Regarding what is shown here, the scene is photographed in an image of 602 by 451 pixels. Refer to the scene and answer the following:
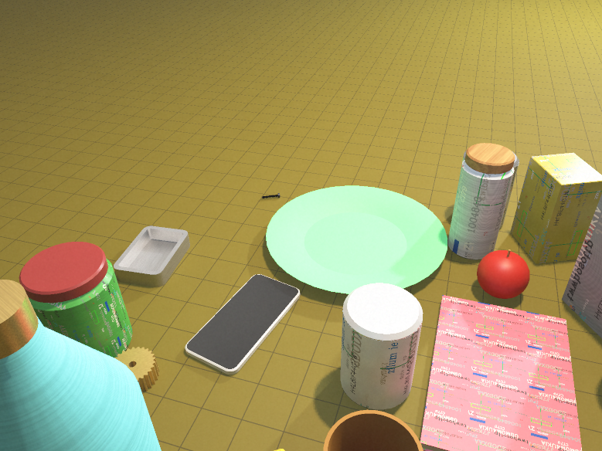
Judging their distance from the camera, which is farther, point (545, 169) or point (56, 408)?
point (545, 169)

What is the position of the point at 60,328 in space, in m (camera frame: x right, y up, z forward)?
(-0.239, -0.103, 0.507)

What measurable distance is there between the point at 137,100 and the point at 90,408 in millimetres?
1076

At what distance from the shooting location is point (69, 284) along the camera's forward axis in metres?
0.492

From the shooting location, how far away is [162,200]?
83.4 centimetres

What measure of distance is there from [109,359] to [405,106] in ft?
3.231

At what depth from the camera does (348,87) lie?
4.023ft

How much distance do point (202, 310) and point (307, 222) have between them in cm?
21.9

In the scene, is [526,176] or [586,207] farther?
[526,176]

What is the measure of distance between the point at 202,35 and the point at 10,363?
5.217 feet

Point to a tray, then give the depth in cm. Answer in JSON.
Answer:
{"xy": [152, 256], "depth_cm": 71.0}

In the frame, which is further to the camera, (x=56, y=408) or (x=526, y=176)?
(x=526, y=176)

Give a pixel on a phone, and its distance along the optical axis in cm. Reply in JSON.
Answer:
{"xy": [243, 323], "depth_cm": 59.5}

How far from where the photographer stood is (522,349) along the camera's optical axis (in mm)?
551

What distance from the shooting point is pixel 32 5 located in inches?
79.81

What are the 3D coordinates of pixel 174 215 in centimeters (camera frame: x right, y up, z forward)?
(-19.9, 1.5, 79.6)

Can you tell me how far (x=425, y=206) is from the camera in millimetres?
801

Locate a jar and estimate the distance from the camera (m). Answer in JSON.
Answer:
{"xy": [481, 200], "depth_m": 0.631}

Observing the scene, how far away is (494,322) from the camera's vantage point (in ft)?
1.915

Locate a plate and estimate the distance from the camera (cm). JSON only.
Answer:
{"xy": [356, 239], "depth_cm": 73.0}

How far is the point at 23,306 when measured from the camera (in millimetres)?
198
